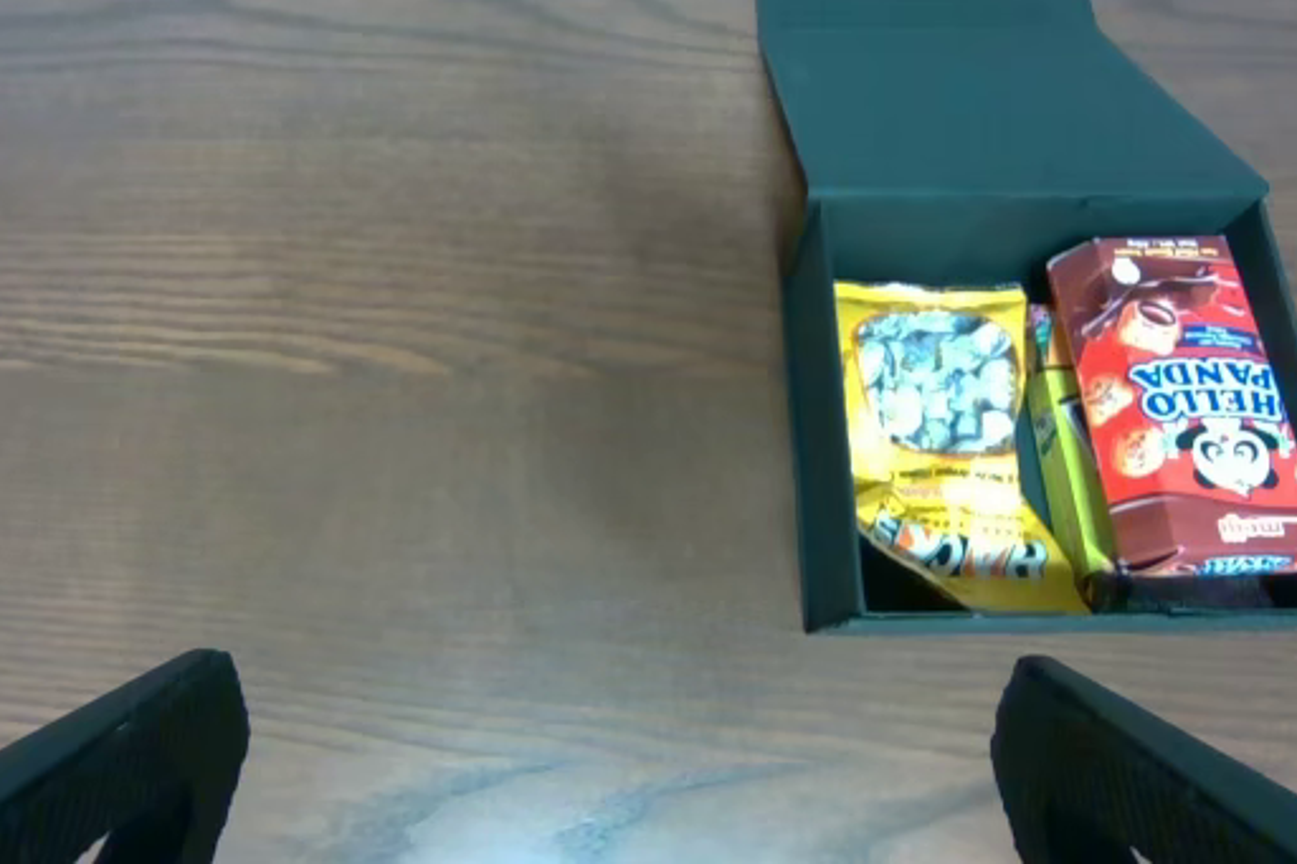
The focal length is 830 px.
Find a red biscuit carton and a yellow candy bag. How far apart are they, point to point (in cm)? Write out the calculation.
Red biscuit carton: pixel (1204, 482), depth ≈ 31.2 cm
Yellow candy bag: pixel (936, 343), depth ≈ 38.2 cm
Offset in the image plane ≈ 9.6 cm
Depth offset = 38.2 - 31.2 = 7.0 cm
Total distance = √(offset in the image plane² + depth offset²) = √(9.6² + 7.0²) = 11.9 cm
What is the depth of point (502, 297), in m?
0.43
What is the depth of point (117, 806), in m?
0.07
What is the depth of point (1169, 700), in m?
0.36
